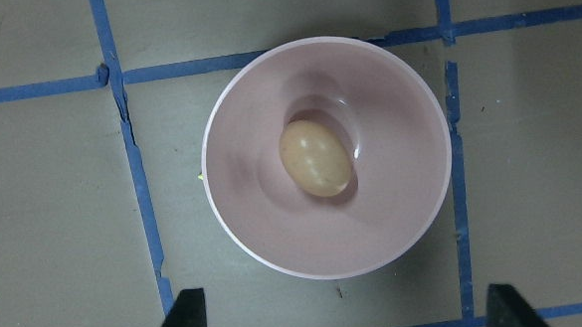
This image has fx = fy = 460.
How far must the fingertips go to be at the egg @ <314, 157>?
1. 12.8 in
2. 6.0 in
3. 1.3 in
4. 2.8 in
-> 2
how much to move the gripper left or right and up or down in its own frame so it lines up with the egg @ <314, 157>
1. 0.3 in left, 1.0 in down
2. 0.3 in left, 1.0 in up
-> 2
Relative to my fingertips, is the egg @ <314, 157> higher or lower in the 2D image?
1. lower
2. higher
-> 2
